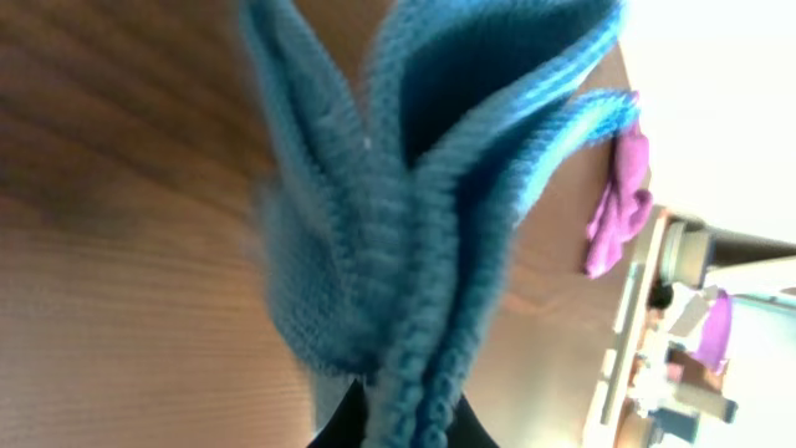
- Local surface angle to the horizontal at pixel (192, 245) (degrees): 0
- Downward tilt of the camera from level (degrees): 39
